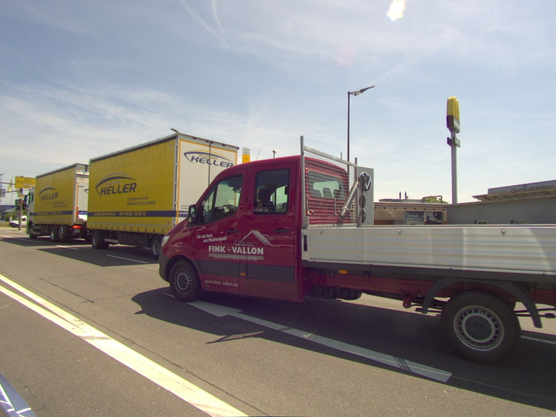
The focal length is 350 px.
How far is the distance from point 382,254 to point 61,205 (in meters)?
19.2

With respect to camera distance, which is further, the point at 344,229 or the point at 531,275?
the point at 344,229

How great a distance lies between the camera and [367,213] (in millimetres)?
5211

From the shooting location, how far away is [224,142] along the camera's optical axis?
12.0 m

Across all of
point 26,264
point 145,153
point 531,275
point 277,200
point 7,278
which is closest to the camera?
point 531,275

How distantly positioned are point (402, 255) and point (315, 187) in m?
1.33

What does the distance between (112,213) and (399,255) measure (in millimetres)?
12910

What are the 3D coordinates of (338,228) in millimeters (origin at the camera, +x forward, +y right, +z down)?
(4305, 745, 233)

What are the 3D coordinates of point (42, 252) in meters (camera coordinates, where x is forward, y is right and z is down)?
(13.74, -9.45, 1.73)

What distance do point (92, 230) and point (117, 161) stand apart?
3690mm

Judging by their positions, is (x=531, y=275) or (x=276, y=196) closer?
(x=531, y=275)

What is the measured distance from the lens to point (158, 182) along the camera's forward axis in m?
11.5

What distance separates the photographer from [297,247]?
4539 mm

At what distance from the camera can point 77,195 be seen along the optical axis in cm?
1668

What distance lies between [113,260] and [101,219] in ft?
12.6

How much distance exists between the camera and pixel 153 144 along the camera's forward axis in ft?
38.7

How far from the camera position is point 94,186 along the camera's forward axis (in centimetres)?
1538

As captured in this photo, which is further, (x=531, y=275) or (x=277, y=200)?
(x=277, y=200)

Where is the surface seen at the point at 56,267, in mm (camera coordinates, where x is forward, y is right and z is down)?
(9850, -6360, 1634)

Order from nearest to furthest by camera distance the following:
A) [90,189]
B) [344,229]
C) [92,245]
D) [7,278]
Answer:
[344,229] → [7,278] → [90,189] → [92,245]

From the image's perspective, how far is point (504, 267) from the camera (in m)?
3.32

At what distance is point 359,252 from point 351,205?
77 centimetres

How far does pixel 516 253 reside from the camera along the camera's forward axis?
3.26 m
